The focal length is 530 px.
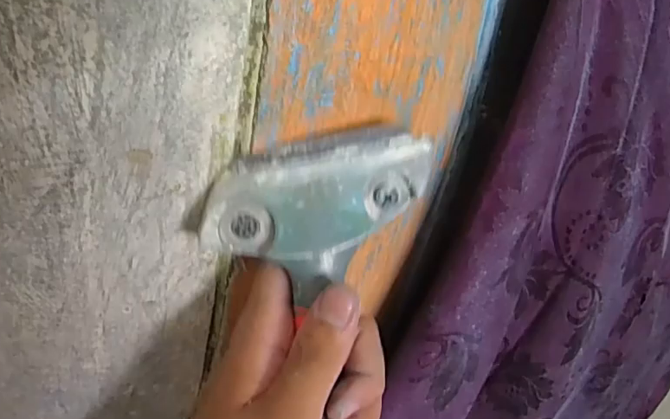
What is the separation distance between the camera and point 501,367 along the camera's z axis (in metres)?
0.43

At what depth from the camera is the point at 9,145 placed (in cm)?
16.4

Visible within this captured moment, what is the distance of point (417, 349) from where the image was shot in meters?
0.29

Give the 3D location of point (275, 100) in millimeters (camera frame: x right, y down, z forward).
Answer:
(-23, -43, 210)

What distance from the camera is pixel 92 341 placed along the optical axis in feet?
0.76

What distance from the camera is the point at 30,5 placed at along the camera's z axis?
0.471 feet

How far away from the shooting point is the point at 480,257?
0.27 m

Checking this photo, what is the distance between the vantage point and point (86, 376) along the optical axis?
24.2 cm

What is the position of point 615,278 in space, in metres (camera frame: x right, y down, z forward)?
(0.226, 0.049, 0.375)

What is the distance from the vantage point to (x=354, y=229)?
0.726 feet

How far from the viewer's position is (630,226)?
348 mm

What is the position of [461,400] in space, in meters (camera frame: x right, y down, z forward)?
(0.091, 0.123, 0.335)

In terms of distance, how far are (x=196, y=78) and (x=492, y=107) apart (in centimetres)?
17.2

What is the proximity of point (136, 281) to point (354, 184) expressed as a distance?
106 mm
